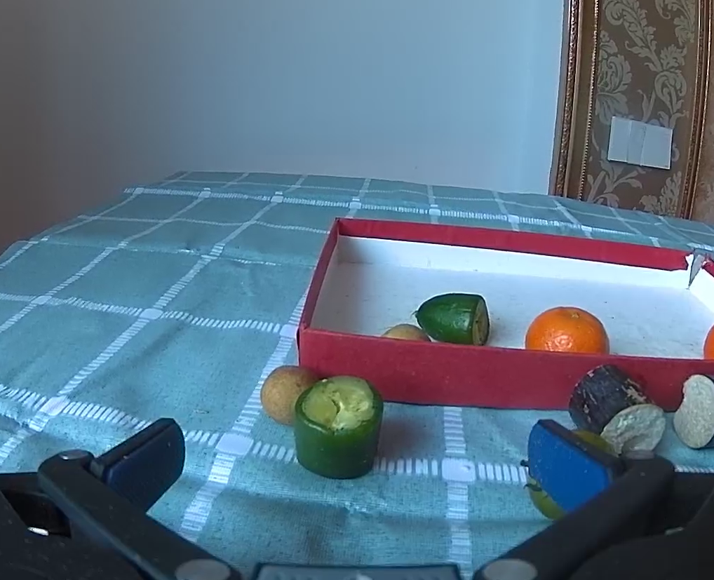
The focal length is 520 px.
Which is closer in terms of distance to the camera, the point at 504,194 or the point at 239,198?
the point at 239,198

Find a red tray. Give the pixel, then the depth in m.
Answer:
(513,374), 0.224 m

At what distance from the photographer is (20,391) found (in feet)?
0.707

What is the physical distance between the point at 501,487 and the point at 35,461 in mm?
186

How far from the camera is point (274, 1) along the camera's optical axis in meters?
0.815

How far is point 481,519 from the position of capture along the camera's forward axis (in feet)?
0.562

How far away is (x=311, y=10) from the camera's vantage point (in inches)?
32.61

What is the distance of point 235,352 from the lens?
275 mm

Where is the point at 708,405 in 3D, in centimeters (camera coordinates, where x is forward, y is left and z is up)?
(19.9, -16.3, -5.3)

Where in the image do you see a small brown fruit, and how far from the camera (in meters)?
(406,332), 0.242 meters

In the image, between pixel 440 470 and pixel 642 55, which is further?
pixel 642 55

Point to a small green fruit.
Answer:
[545,501]

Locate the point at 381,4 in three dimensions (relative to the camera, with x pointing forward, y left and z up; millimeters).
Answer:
(836, -44, 509)

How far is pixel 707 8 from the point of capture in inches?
33.48

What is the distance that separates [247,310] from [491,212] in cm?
37.1

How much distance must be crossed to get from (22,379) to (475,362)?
0.731 feet

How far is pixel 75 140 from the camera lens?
839mm

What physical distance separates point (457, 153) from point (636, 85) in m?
0.412

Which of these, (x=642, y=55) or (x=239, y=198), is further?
(x=642, y=55)

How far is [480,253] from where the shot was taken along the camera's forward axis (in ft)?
1.307
